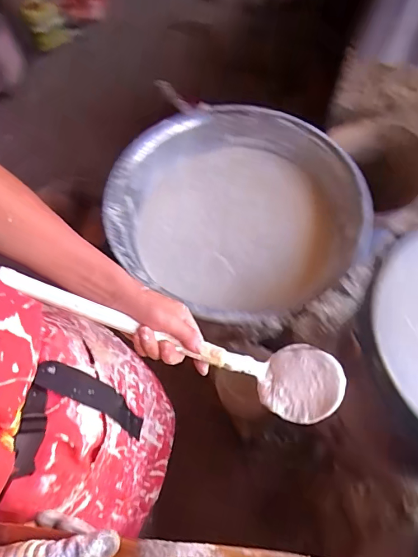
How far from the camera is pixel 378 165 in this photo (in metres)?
1.42

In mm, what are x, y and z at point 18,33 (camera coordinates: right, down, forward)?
(-1026, -1319, 2349)

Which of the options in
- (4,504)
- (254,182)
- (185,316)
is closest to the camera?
(4,504)

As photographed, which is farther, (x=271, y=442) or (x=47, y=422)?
(x=271, y=442)

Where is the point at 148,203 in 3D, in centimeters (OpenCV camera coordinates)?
(-13.9, -17.2, 99.4)

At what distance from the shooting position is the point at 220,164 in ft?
3.47

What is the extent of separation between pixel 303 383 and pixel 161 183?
2.136ft

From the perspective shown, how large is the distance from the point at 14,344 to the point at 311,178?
0.87m

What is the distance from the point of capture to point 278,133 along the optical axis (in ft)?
3.42

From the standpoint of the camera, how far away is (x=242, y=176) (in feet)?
3.82

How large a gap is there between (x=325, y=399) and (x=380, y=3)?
4.054 feet

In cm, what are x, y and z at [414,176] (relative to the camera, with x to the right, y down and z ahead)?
(64.5, -31.8, 139.2)

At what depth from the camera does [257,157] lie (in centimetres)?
111.3

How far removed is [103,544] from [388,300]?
478mm

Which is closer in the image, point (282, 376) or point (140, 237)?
point (282, 376)

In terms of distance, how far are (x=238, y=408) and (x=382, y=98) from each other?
3.320 feet

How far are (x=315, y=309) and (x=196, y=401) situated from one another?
2.089 ft

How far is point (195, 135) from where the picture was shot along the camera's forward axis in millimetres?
1063

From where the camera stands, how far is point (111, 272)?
1.570ft

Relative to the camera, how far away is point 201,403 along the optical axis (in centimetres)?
153.0

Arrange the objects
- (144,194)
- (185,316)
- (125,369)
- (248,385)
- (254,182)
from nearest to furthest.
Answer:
1. (185,316)
2. (125,369)
3. (248,385)
4. (144,194)
5. (254,182)

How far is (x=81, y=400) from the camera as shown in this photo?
1.435 ft

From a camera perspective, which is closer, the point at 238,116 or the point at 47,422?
the point at 47,422
